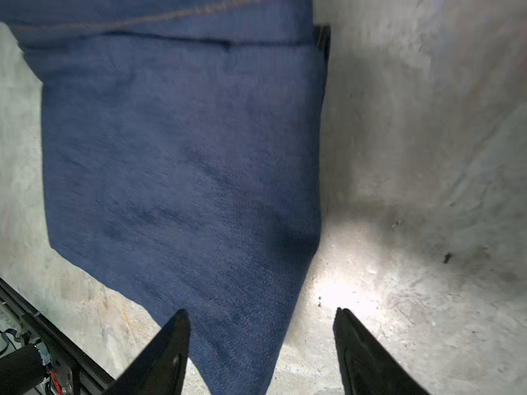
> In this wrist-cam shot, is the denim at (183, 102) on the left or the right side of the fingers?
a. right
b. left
b. left
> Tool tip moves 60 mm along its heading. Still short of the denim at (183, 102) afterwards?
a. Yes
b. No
a. Yes
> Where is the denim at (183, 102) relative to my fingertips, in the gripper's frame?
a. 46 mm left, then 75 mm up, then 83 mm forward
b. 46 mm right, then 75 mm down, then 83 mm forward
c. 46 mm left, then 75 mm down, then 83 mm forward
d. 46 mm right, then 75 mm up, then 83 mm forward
a. 46 mm left, then 75 mm up, then 83 mm forward
